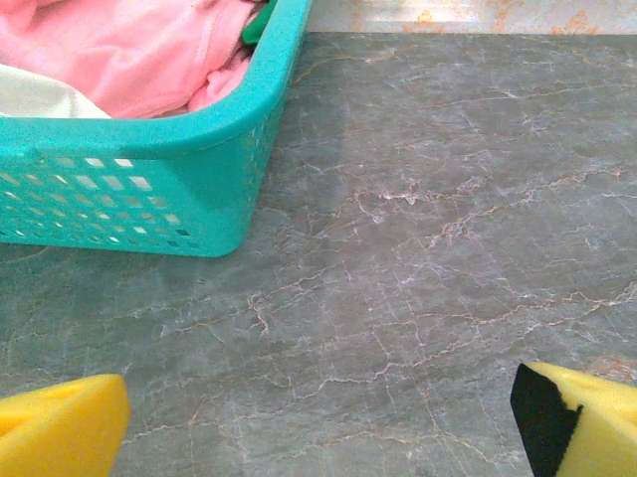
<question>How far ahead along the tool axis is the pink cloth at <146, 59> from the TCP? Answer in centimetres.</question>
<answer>16.9 cm</answer>
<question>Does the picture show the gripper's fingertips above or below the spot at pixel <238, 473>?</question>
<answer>above</answer>
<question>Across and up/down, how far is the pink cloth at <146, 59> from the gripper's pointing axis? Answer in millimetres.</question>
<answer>left: 97 mm, up: 68 mm</answer>
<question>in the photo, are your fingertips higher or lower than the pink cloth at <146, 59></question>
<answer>lower</answer>
